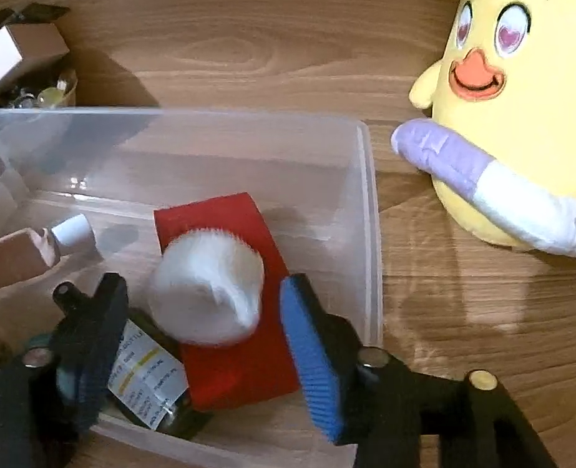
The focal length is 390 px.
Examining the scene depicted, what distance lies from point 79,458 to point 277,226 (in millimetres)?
172

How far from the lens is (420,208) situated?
0.841 feet

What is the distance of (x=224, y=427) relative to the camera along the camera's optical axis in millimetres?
159

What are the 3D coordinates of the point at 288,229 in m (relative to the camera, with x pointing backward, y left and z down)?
(-0.239, 0.000, -0.002)

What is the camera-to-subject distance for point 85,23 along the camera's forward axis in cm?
25.7

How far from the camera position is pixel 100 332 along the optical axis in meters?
0.083

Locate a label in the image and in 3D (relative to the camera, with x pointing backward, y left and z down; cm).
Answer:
(145, 374), at (-12.9, 5.0, 5.3)

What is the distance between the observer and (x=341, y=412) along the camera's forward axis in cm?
7.4

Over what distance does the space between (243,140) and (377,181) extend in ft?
0.376

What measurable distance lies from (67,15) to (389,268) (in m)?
0.320

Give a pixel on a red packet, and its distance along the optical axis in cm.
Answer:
[241, 368], 13.6 cm

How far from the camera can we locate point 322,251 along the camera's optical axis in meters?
0.230

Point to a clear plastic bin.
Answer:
(370, 212)

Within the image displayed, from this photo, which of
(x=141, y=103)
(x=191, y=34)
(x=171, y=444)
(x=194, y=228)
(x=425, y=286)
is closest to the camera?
(x=171, y=444)

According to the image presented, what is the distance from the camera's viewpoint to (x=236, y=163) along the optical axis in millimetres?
214

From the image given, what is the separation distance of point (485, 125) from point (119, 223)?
0.227 meters

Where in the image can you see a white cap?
[73,236]

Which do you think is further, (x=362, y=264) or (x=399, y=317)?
(x=399, y=317)

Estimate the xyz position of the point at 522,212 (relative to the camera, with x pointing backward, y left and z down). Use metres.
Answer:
(-0.151, -0.107, -0.006)

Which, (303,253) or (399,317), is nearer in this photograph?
(399,317)

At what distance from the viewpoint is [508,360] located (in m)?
0.181

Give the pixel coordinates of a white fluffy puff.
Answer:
(208, 292)
